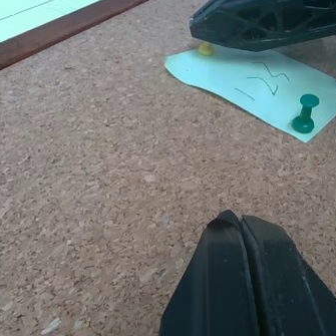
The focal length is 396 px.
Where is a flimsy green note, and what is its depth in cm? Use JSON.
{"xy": [262, 85], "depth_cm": 17.1}
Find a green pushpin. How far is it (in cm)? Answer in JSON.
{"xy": [305, 114], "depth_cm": 14.5}
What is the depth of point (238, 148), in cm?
14.1
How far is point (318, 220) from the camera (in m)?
0.119
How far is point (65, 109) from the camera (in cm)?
15.4
